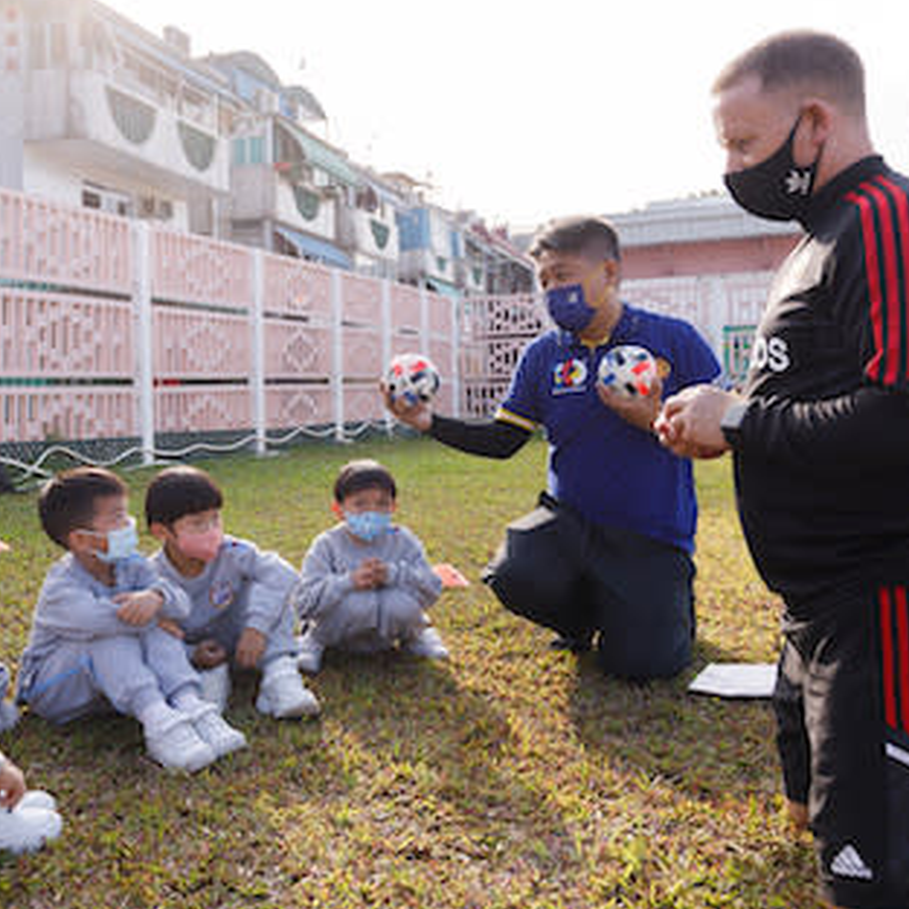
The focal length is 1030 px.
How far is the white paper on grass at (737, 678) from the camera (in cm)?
346.6
